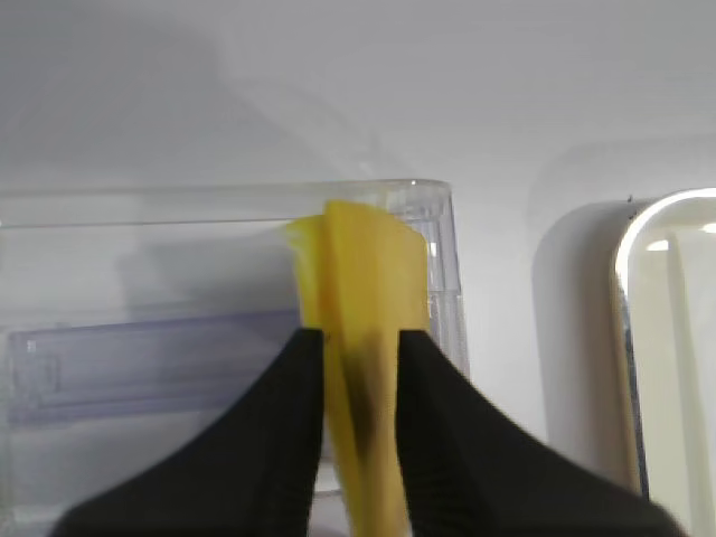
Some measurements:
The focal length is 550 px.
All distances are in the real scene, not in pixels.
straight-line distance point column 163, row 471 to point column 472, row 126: 18.0 cm.
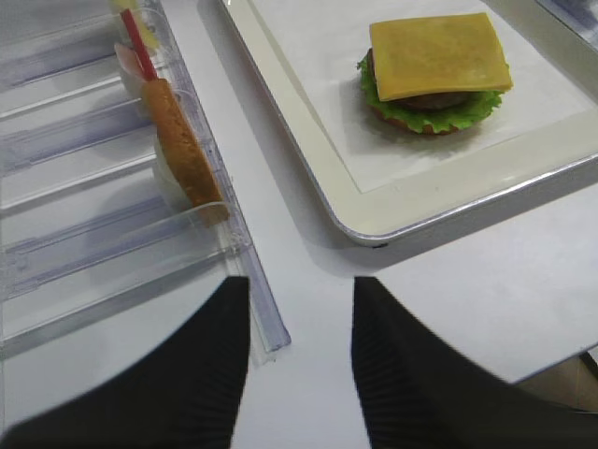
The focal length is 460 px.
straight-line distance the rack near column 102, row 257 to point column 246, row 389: 14.1 cm.
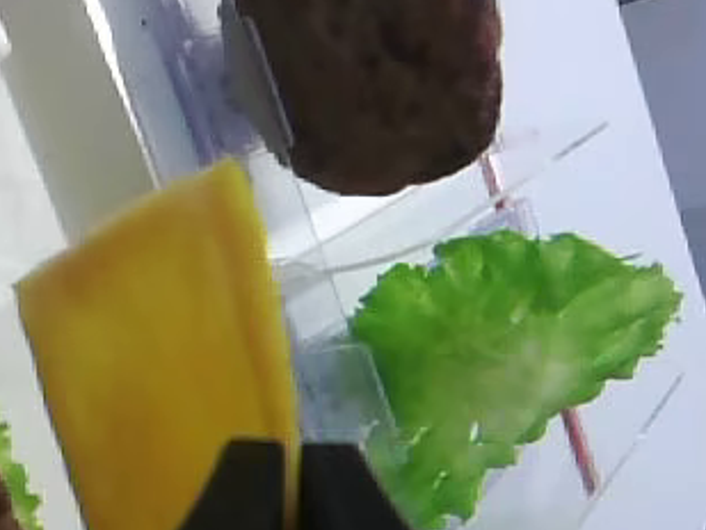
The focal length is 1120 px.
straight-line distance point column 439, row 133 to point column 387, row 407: 8.3 cm.
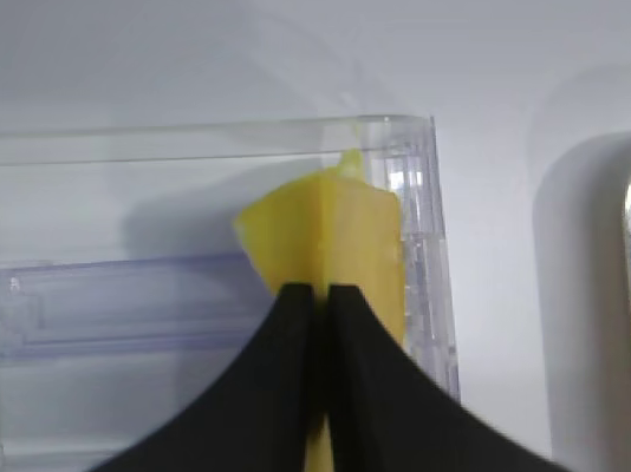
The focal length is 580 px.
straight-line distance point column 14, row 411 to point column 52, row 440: 1.9 cm.
